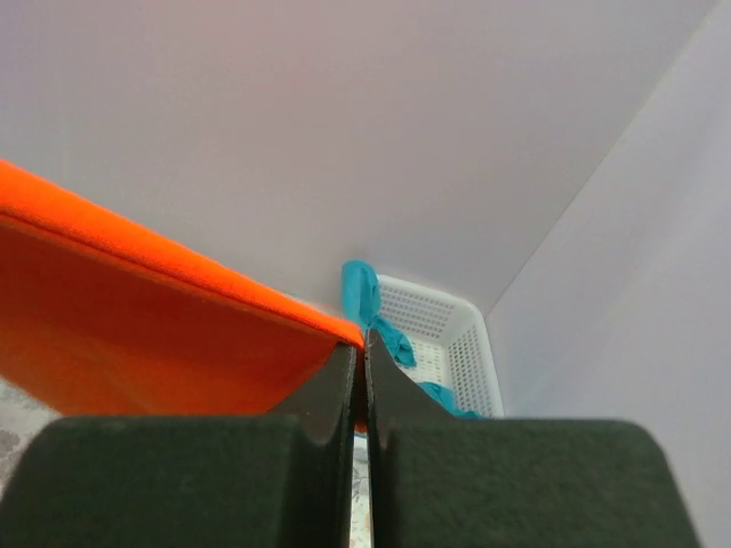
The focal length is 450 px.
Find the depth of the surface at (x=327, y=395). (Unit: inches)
Approximately 3.5 in.
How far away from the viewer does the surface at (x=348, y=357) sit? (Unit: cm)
About 11.3 cm from the camera.
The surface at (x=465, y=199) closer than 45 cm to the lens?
no
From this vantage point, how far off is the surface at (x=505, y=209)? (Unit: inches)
Maybe 28.8 in.
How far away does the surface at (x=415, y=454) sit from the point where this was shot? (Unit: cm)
That's 3.2 cm.
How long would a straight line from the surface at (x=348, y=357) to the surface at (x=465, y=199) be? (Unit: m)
I'd say 0.654 m.
